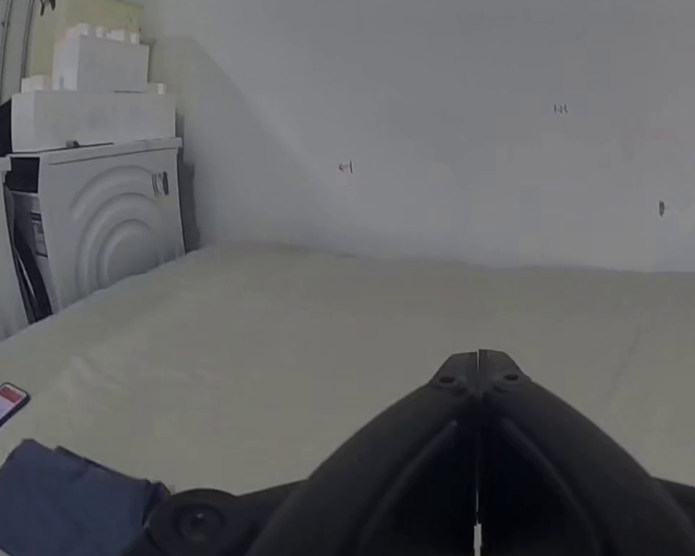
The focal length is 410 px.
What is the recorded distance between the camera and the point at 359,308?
0.877 metres

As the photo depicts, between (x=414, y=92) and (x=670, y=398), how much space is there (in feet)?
3.344

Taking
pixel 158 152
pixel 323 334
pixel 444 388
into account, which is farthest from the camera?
pixel 158 152

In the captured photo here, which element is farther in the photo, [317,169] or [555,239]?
[317,169]

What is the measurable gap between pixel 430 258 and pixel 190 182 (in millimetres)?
966

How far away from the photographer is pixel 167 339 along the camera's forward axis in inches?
29.89

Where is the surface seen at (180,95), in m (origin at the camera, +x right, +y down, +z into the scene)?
(-0.687, -0.645, 1.420)

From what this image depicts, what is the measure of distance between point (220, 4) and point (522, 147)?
1190 mm

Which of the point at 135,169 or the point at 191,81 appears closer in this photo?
the point at 135,169

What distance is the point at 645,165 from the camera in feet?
2.991

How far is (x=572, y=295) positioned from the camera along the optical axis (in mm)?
849

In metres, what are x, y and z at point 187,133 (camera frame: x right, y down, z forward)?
(-0.637, -0.505, 1.454)

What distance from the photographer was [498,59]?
972 millimetres

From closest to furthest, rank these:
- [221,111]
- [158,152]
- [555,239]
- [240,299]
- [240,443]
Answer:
[240,443]
[240,299]
[555,239]
[158,152]
[221,111]

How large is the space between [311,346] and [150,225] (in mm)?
831

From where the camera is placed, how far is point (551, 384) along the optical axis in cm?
55.8

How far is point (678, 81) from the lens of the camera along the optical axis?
2.573 ft

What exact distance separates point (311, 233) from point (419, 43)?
700 millimetres

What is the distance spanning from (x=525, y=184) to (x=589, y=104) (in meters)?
0.306

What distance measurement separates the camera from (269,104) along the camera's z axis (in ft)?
4.212

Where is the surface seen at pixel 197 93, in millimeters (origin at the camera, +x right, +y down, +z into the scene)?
(-596, -638, 1384)

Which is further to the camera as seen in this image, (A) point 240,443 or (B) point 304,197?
(B) point 304,197

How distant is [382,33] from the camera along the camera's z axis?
1.070 metres
